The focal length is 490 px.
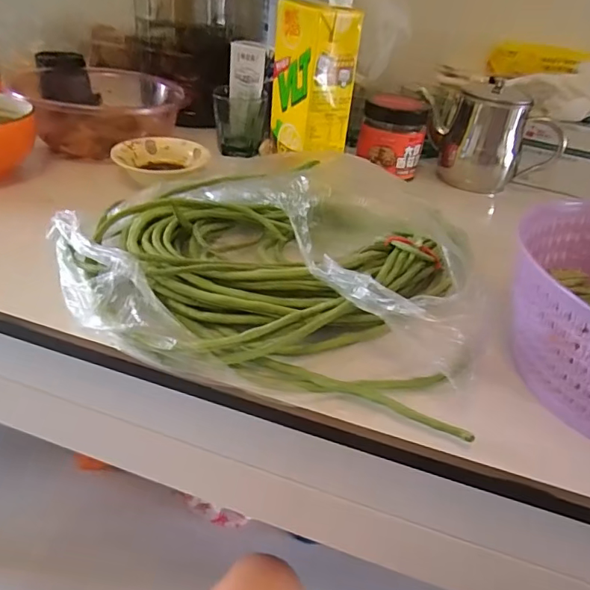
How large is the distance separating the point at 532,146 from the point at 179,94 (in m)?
0.474

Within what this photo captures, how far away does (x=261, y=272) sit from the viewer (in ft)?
1.233

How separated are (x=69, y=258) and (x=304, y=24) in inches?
13.72

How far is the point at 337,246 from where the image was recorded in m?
0.381

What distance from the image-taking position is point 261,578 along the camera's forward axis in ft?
1.534

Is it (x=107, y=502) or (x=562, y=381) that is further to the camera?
(x=107, y=502)

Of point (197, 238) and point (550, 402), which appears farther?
point (197, 238)

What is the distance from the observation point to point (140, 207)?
1.455 feet

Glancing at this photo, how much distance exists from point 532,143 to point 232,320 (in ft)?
1.647

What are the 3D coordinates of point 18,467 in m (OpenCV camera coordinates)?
(-0.718, 0.449, 1.272)

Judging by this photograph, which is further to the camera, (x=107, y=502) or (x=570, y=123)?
(x=107, y=502)

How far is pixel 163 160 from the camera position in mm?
603

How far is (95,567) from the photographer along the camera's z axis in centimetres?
138.6

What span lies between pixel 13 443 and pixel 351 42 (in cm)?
125.3

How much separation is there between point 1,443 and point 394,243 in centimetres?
123.2

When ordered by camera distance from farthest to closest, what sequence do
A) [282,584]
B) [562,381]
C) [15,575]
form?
1. [15,575]
2. [282,584]
3. [562,381]

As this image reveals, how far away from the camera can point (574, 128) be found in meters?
0.622

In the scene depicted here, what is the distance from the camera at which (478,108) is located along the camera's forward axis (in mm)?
617

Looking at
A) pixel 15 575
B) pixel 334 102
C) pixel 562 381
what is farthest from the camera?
pixel 15 575

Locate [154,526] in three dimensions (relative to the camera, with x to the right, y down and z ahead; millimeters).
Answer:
(-411, 681, 1440)

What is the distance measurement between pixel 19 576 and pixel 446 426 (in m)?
1.457

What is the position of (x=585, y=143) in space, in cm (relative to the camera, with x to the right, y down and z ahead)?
(37.2, -19.5, 62.8)

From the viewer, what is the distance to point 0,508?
1266mm
